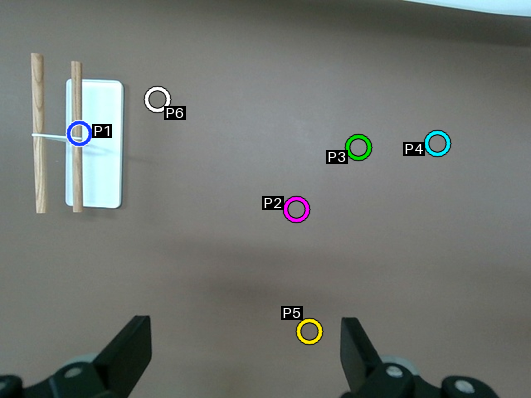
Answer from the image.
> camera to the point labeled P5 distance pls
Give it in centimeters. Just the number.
61.8
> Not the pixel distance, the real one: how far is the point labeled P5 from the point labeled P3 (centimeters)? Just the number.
36.1
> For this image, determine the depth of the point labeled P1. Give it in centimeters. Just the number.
52.3
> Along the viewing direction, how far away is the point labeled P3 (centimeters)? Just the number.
59.1
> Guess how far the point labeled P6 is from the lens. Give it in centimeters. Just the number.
59.6
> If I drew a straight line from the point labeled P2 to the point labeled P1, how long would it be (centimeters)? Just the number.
39.2
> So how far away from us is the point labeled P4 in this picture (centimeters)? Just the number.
58.6
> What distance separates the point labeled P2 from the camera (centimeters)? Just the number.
60.3
